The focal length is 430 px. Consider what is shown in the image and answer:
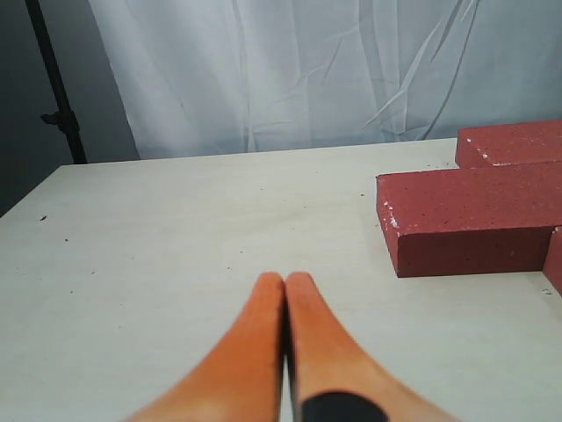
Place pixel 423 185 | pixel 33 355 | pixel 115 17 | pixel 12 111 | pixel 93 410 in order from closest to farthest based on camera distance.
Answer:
pixel 93 410, pixel 33 355, pixel 423 185, pixel 115 17, pixel 12 111

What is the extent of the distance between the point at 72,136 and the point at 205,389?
30.20 inches

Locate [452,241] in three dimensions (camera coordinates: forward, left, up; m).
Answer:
(0.386, -0.153, -0.044)

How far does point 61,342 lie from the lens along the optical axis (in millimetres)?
376

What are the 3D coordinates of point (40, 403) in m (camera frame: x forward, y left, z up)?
(0.324, 0.177, -0.157)

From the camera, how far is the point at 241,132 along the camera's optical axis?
739 millimetres

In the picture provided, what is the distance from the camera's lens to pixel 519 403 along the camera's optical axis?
0.948ft

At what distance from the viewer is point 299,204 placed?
21.37 inches

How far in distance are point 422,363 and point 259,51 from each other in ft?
1.67

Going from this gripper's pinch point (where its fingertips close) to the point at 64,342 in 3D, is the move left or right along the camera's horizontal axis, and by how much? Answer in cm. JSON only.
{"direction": "left", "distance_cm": 18.7}

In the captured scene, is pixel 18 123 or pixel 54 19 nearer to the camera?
pixel 54 19

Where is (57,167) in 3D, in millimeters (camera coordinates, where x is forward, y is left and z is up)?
(799, 407, 44)

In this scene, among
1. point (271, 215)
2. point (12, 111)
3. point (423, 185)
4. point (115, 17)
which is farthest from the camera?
point (12, 111)

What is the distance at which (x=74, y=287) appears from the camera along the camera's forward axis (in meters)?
0.44

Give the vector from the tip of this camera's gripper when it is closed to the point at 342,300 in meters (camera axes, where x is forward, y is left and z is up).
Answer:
(0.269, -0.055, -0.066)

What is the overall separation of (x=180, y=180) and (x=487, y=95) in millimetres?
497

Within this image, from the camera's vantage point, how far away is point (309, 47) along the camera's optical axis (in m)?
0.67

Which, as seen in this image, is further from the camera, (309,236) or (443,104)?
(443,104)

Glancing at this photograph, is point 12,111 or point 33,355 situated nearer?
point 33,355

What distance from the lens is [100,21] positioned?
0.66m

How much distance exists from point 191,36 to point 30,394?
51.7cm

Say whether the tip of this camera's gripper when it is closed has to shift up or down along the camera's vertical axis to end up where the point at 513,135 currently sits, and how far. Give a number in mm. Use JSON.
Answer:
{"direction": "up", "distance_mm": 102}

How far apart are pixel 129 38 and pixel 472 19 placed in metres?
0.51

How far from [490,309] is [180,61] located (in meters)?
0.55

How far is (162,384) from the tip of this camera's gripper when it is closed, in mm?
254

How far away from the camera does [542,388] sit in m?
0.30

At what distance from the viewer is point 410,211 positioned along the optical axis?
1.355 ft
